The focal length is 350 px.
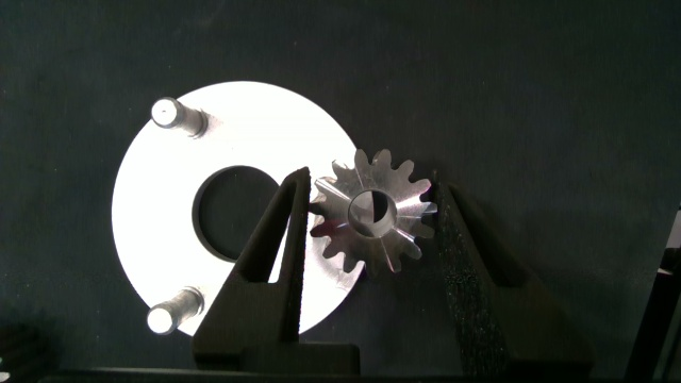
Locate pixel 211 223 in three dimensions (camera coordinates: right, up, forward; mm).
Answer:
(-69, -18, 184)

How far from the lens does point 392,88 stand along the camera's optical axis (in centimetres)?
18.1

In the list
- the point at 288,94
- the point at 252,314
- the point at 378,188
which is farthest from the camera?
the point at 288,94

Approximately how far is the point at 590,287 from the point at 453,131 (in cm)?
10.9

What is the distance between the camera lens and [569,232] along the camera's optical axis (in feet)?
0.588

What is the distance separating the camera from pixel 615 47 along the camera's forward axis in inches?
6.98

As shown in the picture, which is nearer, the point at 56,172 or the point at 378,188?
the point at 378,188

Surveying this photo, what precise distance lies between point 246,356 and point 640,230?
0.685ft

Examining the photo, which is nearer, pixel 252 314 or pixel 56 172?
pixel 252 314

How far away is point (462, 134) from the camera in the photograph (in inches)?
7.09

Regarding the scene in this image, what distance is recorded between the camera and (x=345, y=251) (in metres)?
0.128

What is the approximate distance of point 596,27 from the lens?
0.178 m

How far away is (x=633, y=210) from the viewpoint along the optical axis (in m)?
0.178

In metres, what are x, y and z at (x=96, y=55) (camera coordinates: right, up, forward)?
(-0.133, 0.074, 0.186)

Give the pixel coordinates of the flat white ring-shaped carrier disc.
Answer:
(230,160)

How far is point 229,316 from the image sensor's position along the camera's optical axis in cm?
6.9

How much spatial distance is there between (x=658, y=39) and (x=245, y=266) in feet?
0.754

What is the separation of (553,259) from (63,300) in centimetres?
26.6
